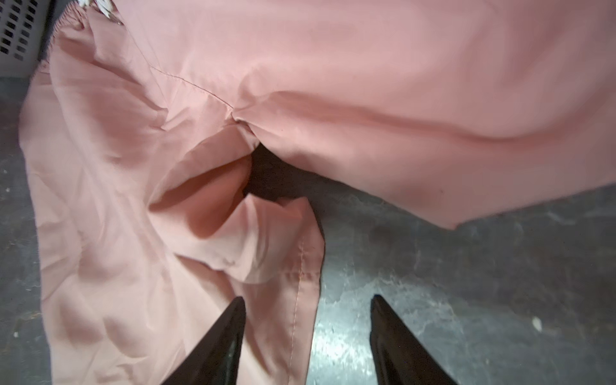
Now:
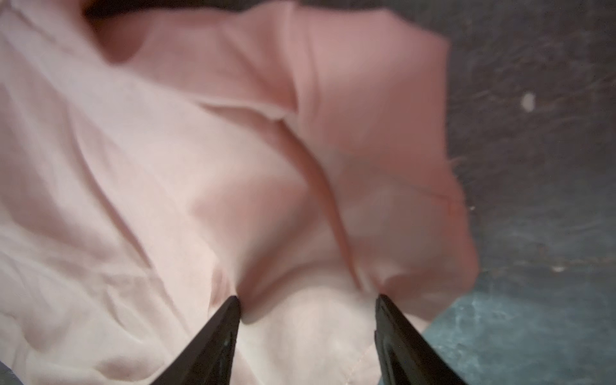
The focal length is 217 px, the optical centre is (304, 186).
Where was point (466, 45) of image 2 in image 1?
[492, 274]
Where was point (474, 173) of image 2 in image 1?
[502, 363]
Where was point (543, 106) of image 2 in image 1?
[548, 330]
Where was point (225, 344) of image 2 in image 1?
on the gripper
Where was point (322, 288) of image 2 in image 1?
out of view
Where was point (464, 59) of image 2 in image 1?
[491, 282]
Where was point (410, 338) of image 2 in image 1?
on the gripper
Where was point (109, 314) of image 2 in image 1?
out of view
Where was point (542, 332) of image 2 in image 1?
out of view
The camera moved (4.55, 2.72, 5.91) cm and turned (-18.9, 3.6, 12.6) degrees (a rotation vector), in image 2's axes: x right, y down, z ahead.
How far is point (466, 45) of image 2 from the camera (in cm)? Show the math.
Same point in image 1: (492, 274)
Lens distortion: small, but non-square pixels can throw off triangulation
Depth by eye ≈ 7.7 cm
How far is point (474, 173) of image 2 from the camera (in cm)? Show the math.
Same point in image 1: (502, 363)
Lens distortion: small, but non-square pixels can throw off triangulation
Depth by eye ≈ 8.7 cm
